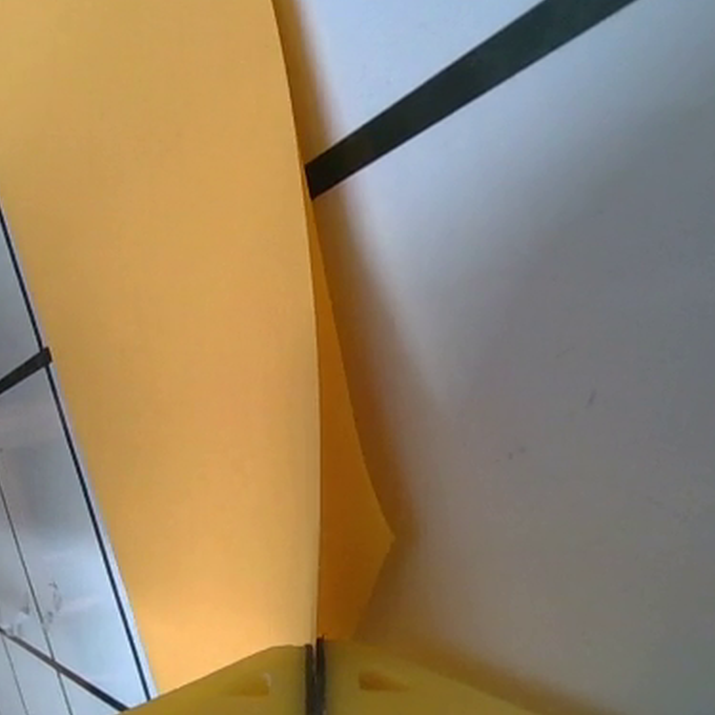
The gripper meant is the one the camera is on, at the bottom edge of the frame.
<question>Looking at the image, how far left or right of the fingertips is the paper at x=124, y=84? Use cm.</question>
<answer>left by 2.9</answer>
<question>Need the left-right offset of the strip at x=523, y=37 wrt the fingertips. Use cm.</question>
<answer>right by 1.6</answer>
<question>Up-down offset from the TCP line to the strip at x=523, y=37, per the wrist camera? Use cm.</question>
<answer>up by 7.2</answer>
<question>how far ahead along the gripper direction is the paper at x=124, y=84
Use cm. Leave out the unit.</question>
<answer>5.5</answer>
